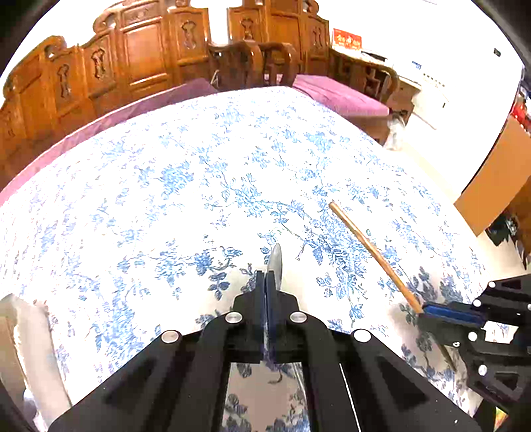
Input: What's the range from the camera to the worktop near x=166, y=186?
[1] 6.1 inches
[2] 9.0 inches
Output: 2
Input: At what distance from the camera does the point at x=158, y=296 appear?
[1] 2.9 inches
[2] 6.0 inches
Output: 2
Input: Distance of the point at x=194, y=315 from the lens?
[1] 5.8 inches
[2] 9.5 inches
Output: 1
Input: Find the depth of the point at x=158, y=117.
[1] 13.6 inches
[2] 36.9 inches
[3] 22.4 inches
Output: 1
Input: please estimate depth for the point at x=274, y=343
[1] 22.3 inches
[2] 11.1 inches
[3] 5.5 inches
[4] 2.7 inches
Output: 4
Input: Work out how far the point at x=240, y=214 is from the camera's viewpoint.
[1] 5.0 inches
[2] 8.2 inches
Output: 2
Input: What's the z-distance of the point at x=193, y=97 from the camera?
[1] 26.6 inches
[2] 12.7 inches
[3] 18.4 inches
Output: 1
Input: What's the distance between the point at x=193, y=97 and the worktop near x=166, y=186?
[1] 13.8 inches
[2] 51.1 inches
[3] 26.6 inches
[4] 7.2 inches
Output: 3
